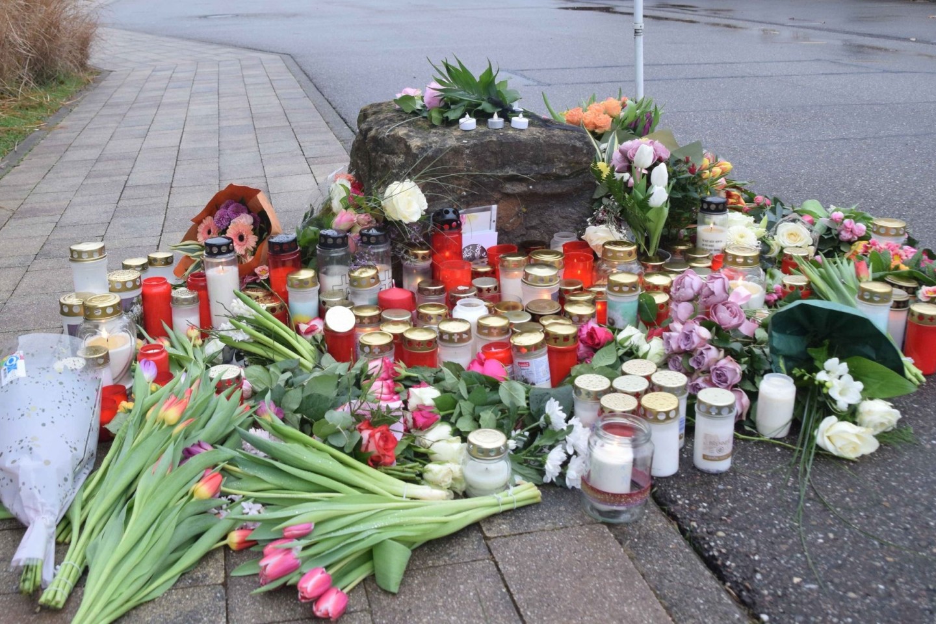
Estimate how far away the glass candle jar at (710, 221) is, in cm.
327.5
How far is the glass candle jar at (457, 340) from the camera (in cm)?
259.2
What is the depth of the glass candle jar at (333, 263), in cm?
313.1
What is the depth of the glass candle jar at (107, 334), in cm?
267.4
